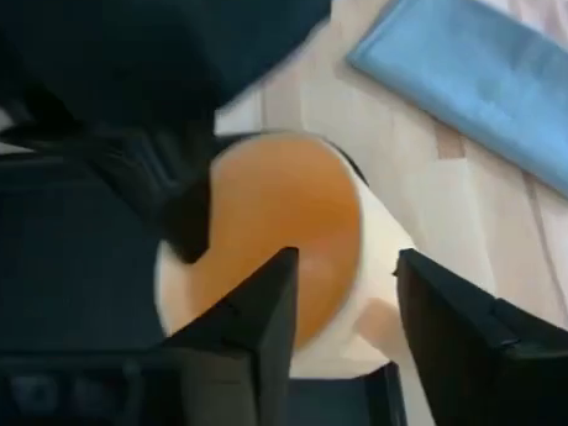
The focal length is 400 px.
In the left-right direction, the napkin @ (499, 87) is displaced from the claw by 14.8 cm right.
The along-axis distance from the fingertips to the napkin @ (499, 87) works out to 26.8 cm.
In the end effector frame, the vertical misalignment between the approach axis and the napkin @ (499, 87) is 2.7 cm up.
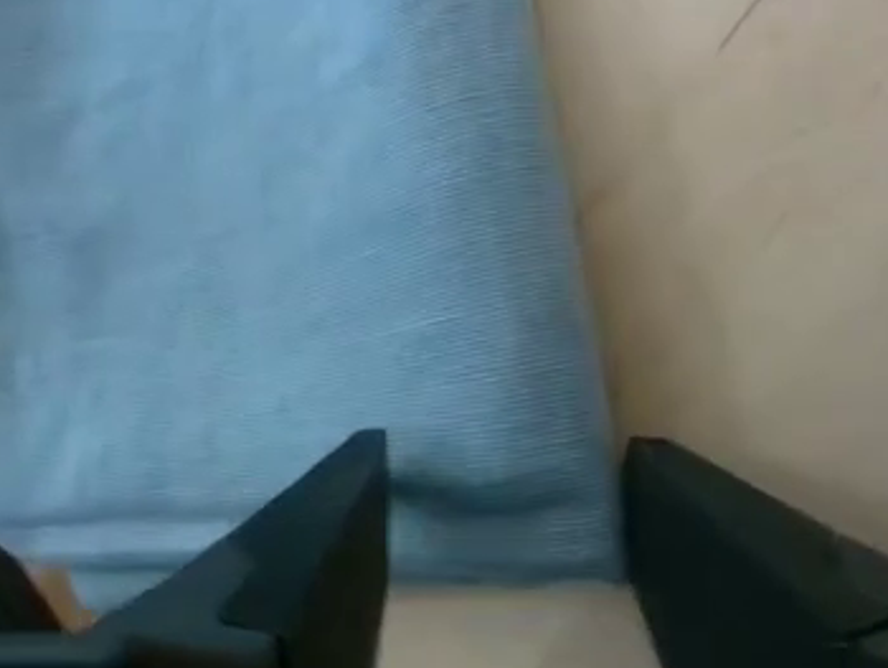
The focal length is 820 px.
In the left-right direction, the grey napkin @ (249, 189) is displaced from the claw by 3.9 cm left.
The along-axis distance from the fingertips to the grey napkin @ (249, 189) works out to 3.4 cm.
In the end effector frame, the vertical misalignment between the approach axis and the grey napkin @ (249, 189) is 3.1 cm up.
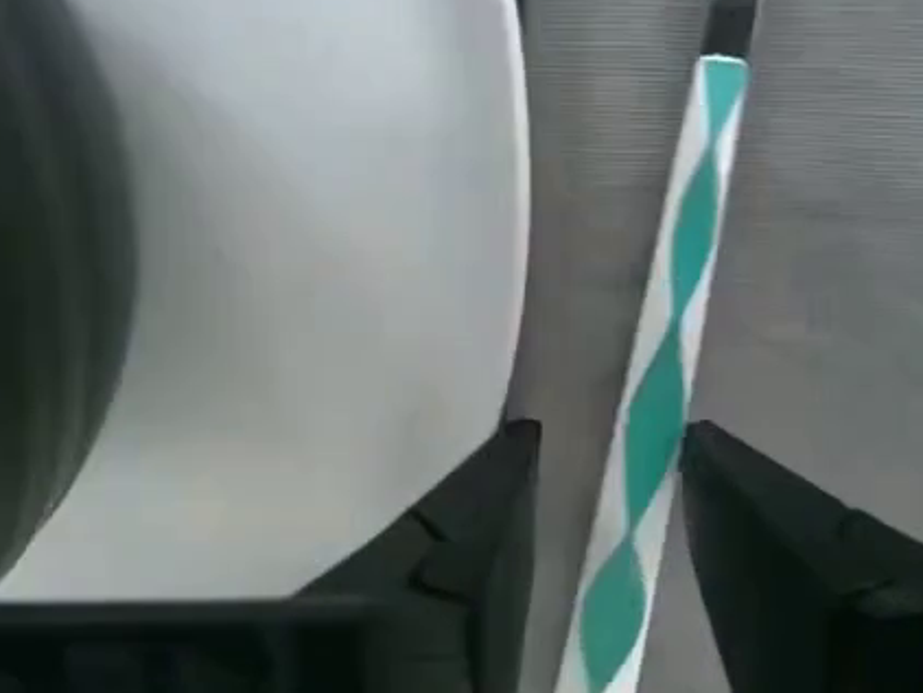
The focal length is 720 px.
In the left-right direction, the teal-and-white striped handle @ (666, 342) is displaced from the claw by 0.7 cm right.
The along-axis distance from the fingertips to the teal-and-white striped handle @ (666, 342) works out to 0.9 cm.
In the end effector frame, the vertical misalignment between the approach axis and the teal-and-white striped handle @ (666, 342) is 1.6 cm up.
